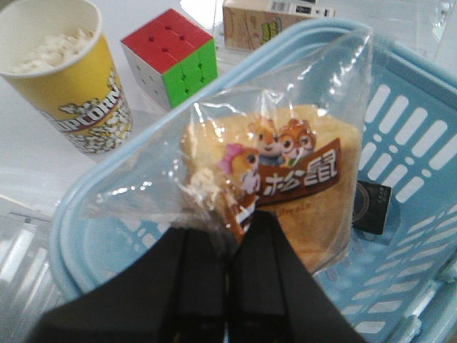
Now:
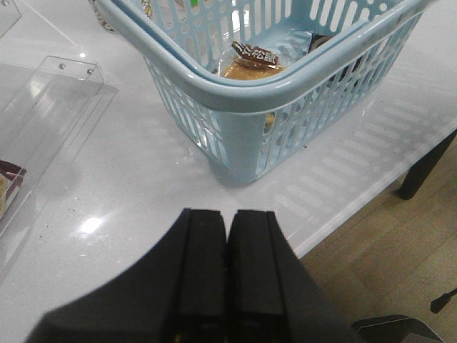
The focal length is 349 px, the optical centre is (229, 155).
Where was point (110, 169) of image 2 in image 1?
out of view
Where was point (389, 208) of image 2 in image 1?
hidden
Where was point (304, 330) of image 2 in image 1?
on the gripper
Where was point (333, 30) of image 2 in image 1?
hidden
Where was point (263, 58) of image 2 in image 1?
hidden
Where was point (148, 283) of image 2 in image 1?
on the gripper
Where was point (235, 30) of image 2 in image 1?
hidden
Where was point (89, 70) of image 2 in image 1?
hidden
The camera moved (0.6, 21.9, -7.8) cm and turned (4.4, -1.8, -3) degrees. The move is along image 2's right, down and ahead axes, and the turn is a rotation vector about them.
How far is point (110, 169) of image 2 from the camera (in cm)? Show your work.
Match in image 1: out of view, so can't triangulate
Depth by eye ≈ 42.1 cm
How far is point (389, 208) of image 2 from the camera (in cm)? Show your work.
Match in image 1: hidden, so can't triangulate
Depth by eye ≈ 126.6 cm
